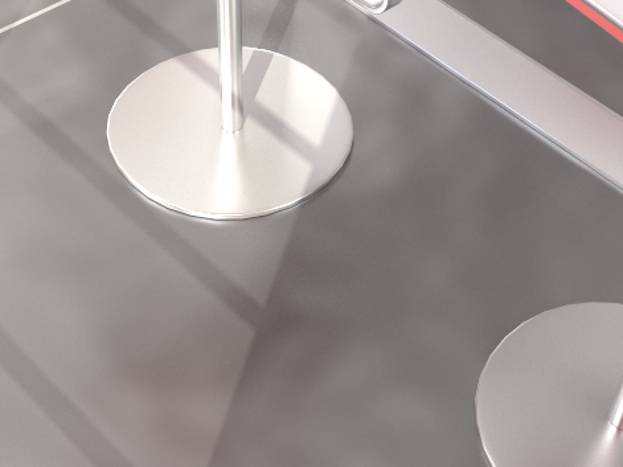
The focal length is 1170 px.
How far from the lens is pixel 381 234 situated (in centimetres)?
191

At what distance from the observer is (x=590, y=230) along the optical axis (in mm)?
1925

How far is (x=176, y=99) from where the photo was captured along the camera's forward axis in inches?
82.1

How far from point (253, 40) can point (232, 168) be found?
0.35 m

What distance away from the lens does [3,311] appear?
1.79 metres

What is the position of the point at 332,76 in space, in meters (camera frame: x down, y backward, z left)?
(-0.29, -2.16, -0.04)

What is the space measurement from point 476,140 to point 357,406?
0.59m

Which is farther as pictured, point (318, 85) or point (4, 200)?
point (318, 85)

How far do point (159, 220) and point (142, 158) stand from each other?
13 centimetres

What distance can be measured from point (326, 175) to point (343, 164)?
43mm

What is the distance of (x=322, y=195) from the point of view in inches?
77.3

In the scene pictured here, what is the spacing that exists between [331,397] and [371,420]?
67 mm

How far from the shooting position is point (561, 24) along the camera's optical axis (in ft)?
7.50

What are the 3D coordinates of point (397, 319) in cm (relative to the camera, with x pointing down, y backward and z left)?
(13, -180, -13)

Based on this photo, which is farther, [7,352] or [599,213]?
[599,213]

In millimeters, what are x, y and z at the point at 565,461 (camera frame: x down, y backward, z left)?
(316, -1626, -353)

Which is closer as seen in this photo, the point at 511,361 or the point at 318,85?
the point at 511,361

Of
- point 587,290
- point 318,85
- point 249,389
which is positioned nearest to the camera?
point 249,389

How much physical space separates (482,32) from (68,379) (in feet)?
3.28

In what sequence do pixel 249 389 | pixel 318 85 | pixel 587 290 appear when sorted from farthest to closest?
pixel 318 85 → pixel 587 290 → pixel 249 389

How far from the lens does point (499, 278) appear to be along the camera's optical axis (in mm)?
1854

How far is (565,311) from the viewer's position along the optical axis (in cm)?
180

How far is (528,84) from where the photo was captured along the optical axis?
2114 mm
